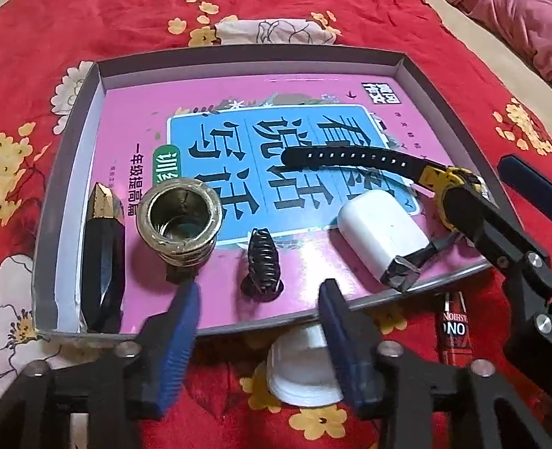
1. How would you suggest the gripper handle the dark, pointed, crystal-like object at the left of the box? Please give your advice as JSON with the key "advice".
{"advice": "Please grip it gently by its flat sides, avoid pressing on the pointed tip, and set it down softly in case it chips."}
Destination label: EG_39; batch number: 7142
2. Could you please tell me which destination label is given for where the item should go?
The destination label is EG_39.
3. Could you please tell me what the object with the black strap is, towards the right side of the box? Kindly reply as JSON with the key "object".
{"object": "wristwatch"}
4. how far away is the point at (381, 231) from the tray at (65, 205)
19.2 cm
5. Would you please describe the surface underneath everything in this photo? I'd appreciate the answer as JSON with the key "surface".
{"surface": "red fabric with a floral pattern in yellow and white"}
